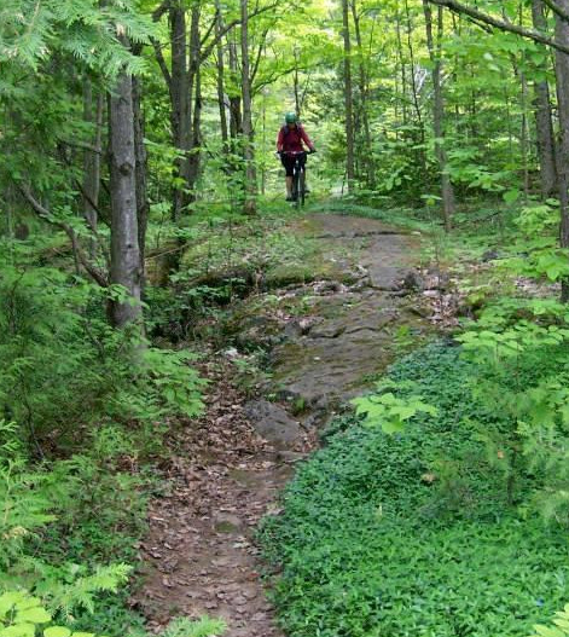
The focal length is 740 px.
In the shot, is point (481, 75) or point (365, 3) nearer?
point (481, 75)

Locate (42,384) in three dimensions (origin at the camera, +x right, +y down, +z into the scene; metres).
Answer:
(-2.17, 0.60, 6.58)

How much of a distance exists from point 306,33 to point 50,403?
17.5 metres

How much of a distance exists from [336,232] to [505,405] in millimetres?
9929

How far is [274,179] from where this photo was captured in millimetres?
33471

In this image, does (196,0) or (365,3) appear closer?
(196,0)

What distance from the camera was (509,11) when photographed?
468 inches

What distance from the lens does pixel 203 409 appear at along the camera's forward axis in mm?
8665

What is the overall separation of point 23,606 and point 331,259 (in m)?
11.4

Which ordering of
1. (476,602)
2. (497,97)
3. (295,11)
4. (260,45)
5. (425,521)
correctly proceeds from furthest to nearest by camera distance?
(260,45) > (295,11) > (497,97) > (425,521) > (476,602)

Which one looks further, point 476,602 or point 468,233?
point 468,233

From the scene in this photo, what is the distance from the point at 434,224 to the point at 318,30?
960 cm

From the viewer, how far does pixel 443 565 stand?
5.32 m

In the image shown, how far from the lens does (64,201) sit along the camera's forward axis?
1041 cm

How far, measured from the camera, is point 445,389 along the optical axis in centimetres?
825

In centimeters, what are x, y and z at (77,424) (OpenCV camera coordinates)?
(-204, 105, 726)

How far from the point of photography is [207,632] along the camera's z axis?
150 inches

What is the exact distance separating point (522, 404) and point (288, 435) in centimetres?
349

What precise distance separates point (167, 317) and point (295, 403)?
3.66 meters

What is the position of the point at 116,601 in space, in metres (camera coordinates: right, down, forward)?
(-1.19, 2.01, 5.22)

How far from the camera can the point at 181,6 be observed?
10603 millimetres

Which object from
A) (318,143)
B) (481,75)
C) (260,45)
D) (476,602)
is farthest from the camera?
(318,143)

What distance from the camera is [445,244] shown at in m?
13.4
